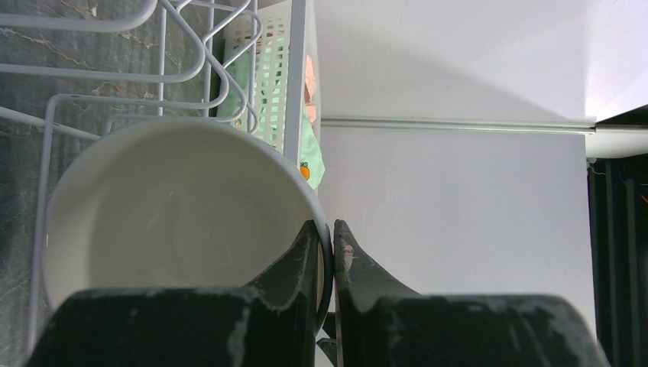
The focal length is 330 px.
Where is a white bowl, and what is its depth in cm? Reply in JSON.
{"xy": [183, 204], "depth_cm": 16.1}
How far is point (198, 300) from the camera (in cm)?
3.3
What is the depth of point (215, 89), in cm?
37.1
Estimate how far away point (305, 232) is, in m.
0.12
